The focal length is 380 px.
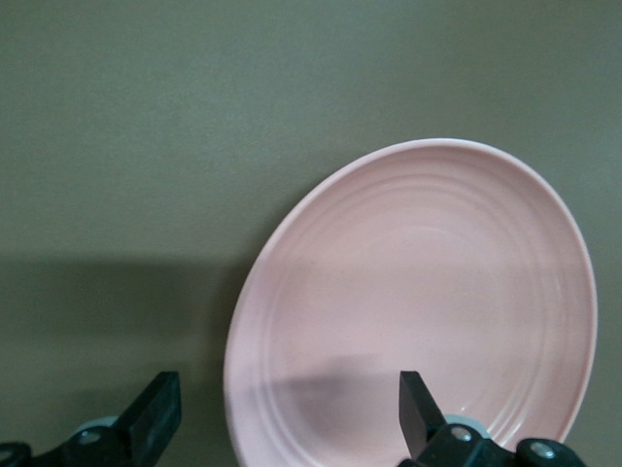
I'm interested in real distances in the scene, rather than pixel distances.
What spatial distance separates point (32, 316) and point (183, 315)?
55 mm

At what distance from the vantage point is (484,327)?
20.7cm

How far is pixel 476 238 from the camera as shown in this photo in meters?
0.20

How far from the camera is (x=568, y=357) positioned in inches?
8.23

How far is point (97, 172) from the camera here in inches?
5.76

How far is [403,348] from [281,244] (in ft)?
0.30

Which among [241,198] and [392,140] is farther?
[392,140]

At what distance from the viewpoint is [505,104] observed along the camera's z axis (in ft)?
0.67

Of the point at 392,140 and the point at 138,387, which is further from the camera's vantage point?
the point at 392,140

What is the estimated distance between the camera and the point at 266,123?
165 millimetres

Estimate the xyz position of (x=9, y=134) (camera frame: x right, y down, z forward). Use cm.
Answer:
(-11.1, -3.8, 13.7)

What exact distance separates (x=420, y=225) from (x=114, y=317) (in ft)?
0.47

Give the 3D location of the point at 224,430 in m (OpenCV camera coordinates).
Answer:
(-0.041, 0.088, 0.172)

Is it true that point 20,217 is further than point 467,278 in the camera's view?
No

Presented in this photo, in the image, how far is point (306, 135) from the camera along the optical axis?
171mm

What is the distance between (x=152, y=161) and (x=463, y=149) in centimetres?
13.5

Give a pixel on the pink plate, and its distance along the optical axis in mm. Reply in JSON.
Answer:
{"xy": [417, 302], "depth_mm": 193}

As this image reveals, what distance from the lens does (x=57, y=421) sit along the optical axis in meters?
0.15
